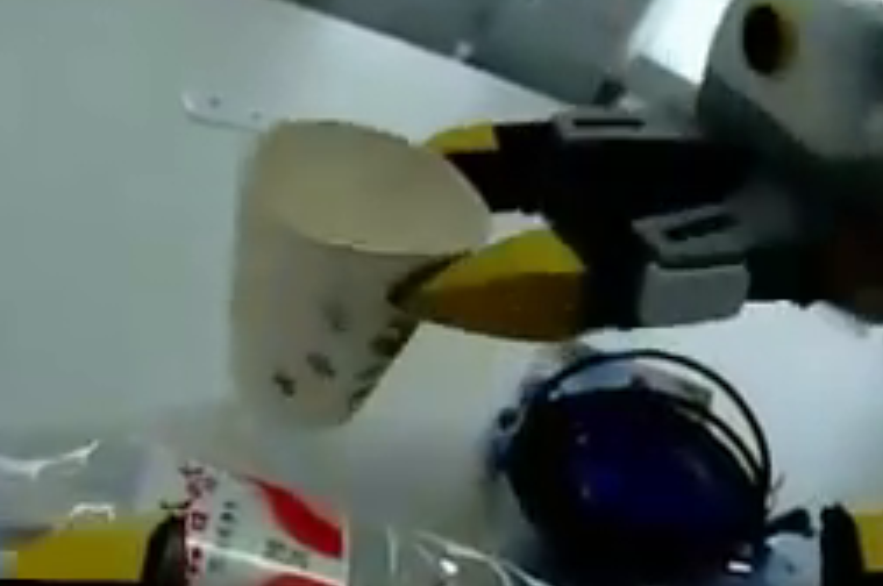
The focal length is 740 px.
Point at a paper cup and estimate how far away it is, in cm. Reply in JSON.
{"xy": [350, 207], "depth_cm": 21.3}
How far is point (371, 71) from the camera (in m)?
0.93
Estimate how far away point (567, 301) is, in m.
0.19
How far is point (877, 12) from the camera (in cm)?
19.9
